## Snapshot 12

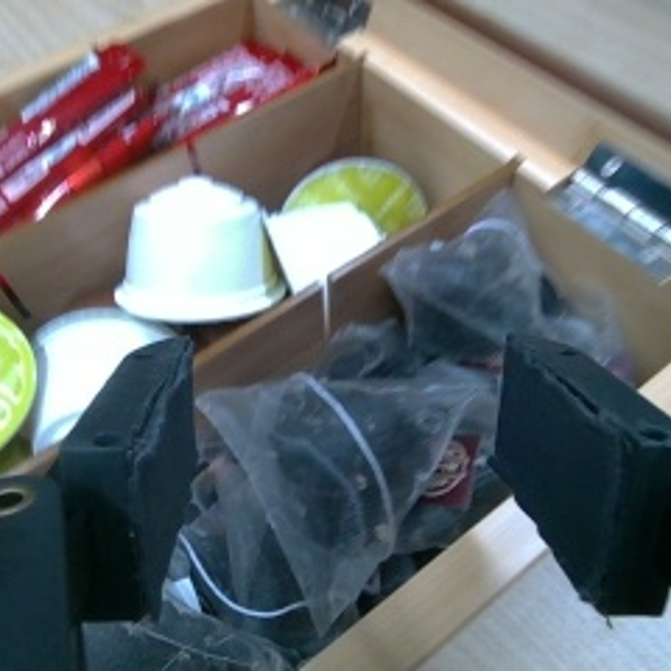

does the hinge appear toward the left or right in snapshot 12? right
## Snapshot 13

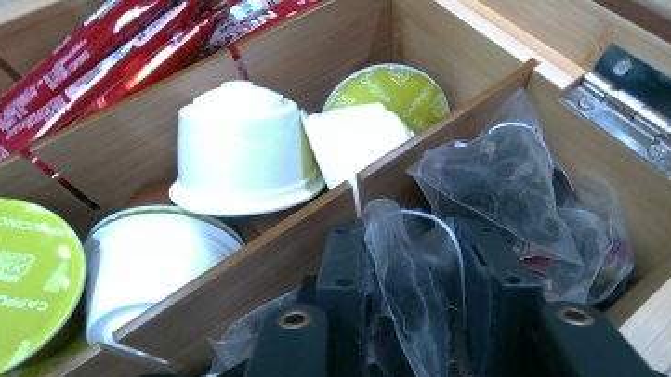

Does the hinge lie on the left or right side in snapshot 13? right
